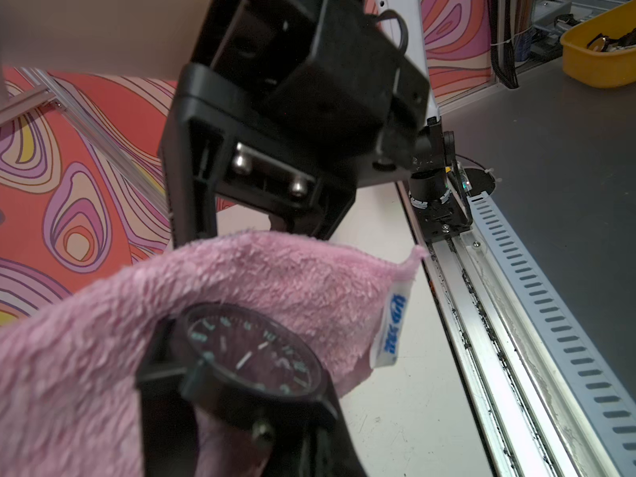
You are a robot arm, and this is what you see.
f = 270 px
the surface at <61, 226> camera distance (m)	0.610
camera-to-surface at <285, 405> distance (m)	0.066
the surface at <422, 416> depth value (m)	0.303
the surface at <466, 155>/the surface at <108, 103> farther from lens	surface at <108, 103>
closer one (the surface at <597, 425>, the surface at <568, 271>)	surface at <597, 425>
